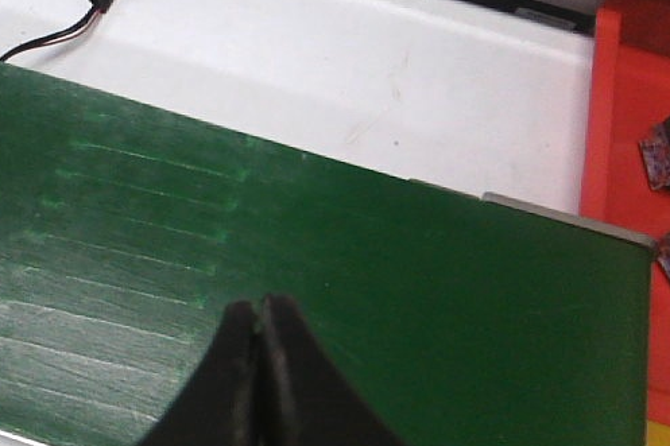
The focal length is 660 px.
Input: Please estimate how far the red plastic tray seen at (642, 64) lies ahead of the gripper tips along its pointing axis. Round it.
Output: 12 in
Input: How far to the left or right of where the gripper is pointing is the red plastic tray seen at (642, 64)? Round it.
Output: right: 9 in
